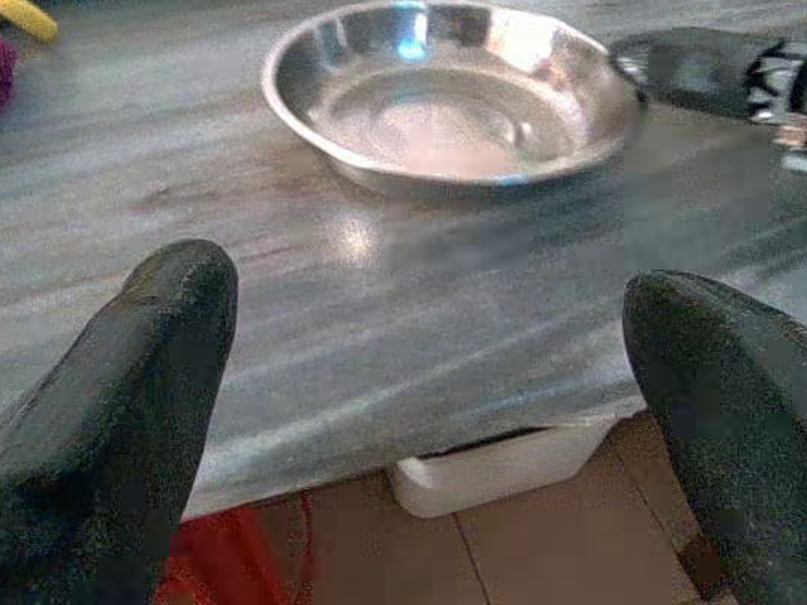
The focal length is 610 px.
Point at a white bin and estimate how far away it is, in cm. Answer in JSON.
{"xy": [433, 485], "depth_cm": 74.6}
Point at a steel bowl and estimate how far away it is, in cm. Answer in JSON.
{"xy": [460, 95], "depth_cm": 28.5}
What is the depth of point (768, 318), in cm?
7.6
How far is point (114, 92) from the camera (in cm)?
28.1
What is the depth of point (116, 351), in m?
0.067
